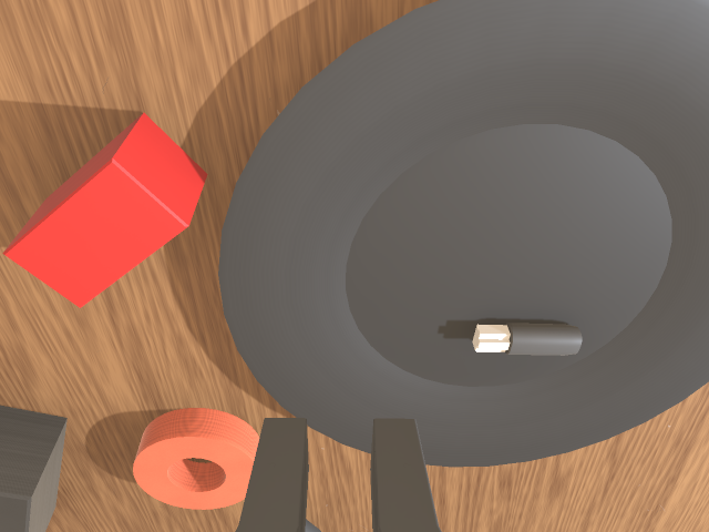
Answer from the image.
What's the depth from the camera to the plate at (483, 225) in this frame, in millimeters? 243 mm.
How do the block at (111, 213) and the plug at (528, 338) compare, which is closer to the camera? the block
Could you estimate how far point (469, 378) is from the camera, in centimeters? Somewhere near 29.9 cm.
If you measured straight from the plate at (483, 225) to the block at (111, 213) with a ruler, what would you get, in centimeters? Roughly 14.7 cm in a straight line.
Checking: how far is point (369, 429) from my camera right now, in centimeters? That's 30.6 cm.
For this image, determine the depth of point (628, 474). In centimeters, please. About 36.5 cm from the camera.
